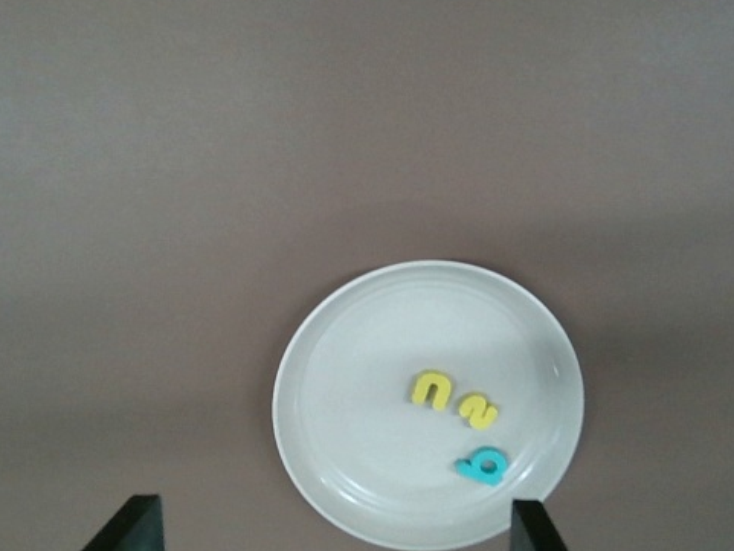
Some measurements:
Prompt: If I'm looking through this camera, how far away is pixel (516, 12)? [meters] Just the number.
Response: 0.35

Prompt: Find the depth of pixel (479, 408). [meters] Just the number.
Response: 0.38

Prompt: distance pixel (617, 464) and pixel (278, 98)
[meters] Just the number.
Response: 0.33

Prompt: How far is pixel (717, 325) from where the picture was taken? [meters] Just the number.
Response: 0.38

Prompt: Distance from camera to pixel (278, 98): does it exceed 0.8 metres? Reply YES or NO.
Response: NO

